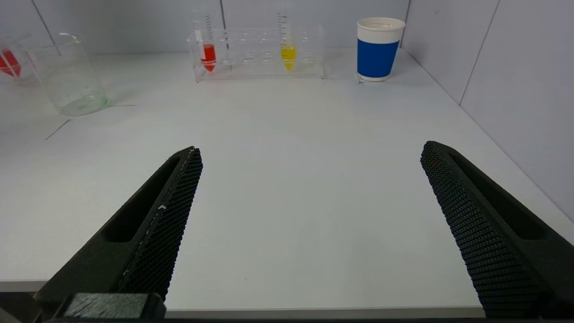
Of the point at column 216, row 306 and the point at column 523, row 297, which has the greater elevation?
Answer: the point at column 523, row 297
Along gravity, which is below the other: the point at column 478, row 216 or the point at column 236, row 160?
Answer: the point at column 236, row 160
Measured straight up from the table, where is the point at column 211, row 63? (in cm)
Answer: roughly 2.6 centimeters
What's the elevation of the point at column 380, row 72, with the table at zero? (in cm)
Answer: roughly 2.0 centimeters
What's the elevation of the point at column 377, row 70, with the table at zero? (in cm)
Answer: roughly 2.4 centimeters
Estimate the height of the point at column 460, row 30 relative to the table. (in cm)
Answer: roughly 9.1 centimeters
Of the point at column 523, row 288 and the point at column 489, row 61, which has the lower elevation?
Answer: the point at column 489, row 61
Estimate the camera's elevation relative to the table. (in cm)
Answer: roughly 21.0 centimeters
